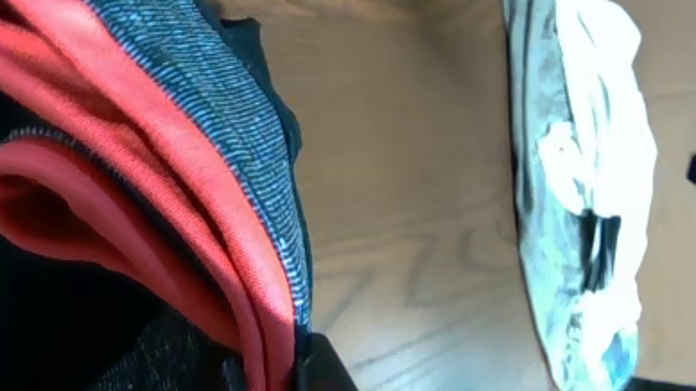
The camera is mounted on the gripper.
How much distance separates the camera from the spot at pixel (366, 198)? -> 432 mm.
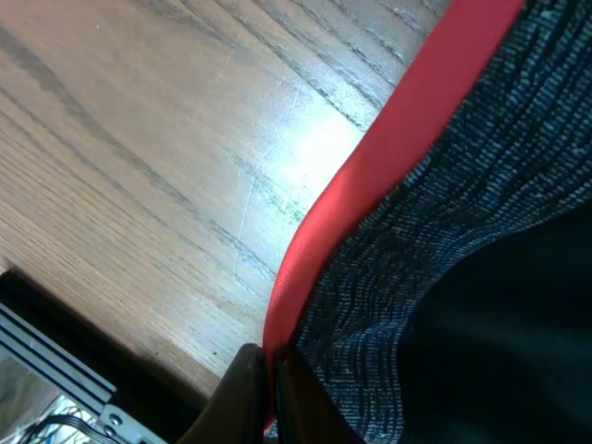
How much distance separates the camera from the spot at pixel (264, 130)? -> 138 mm.
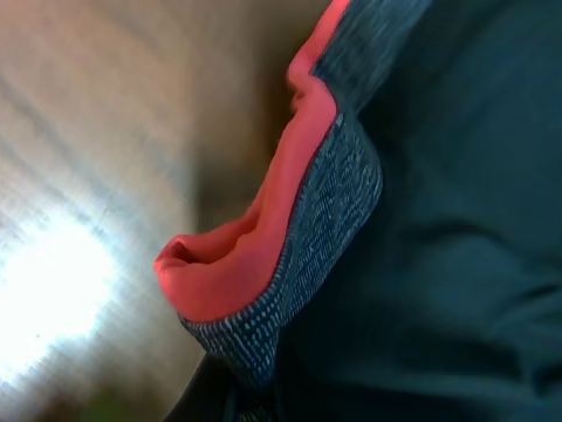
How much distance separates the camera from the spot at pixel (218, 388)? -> 62 mm.
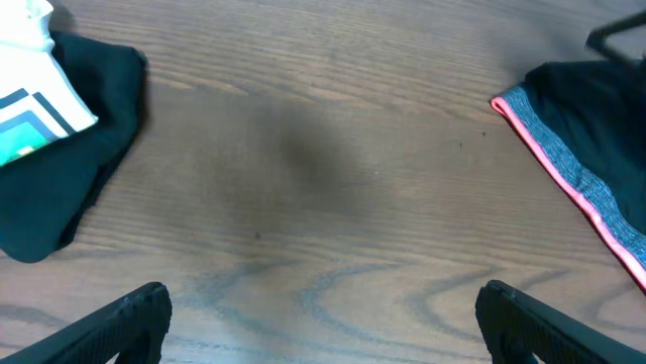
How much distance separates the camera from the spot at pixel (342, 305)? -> 309 mm.
